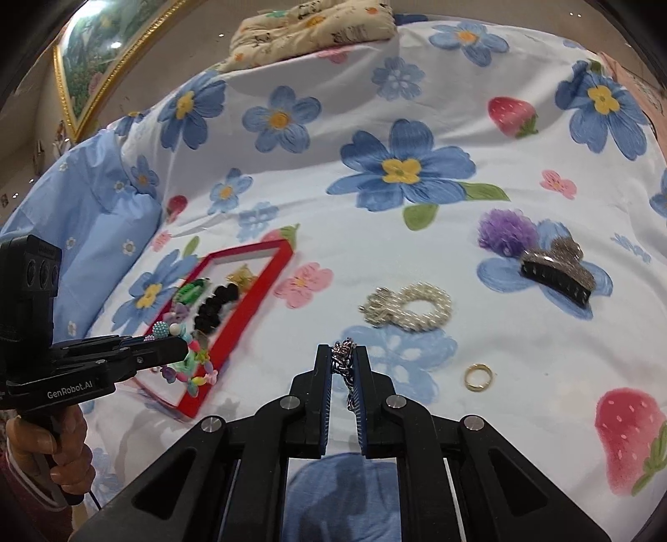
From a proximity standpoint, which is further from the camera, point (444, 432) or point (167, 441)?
point (167, 441)

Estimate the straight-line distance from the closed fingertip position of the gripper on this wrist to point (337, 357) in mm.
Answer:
5

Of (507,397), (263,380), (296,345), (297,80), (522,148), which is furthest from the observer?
(297,80)

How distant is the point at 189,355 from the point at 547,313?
31.0 cm

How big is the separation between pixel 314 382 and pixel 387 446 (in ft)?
0.123

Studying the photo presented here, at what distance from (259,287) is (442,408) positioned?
261 millimetres

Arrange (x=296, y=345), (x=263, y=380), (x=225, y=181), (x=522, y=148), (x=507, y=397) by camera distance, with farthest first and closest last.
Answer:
(x=225, y=181) > (x=522, y=148) > (x=296, y=345) > (x=263, y=380) > (x=507, y=397)

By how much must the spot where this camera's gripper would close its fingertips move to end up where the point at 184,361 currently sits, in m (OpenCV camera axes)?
(-0.120, 0.022, 0.036)

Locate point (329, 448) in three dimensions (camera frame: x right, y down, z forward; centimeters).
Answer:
(-0.7, 12.2, 16.5)

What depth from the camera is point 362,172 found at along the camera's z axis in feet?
1.588

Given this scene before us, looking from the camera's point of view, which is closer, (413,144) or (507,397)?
(507,397)

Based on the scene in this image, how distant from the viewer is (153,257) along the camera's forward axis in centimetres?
59.1

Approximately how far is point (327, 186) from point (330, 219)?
0.124 metres

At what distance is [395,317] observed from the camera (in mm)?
241

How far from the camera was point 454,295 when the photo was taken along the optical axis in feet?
0.780

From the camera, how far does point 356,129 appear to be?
469mm

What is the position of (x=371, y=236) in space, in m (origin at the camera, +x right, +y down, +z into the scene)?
(0.045, -0.069, 0.352)

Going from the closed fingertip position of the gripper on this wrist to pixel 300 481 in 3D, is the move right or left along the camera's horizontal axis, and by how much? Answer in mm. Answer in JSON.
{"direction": "left", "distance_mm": 27}

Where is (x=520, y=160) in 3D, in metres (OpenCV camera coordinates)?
(0.353, -0.243, 0.361)

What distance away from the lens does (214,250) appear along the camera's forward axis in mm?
508

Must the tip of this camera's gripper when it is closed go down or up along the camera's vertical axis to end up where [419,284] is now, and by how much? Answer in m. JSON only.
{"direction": "up", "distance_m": 0.038}

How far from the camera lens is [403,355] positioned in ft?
0.705

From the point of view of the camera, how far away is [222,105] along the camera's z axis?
0.460 meters

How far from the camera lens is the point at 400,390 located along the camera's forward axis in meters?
0.194

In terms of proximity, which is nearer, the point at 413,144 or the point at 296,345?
the point at 296,345

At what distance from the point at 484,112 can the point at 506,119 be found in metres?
0.049

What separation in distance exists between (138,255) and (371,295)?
75.9cm
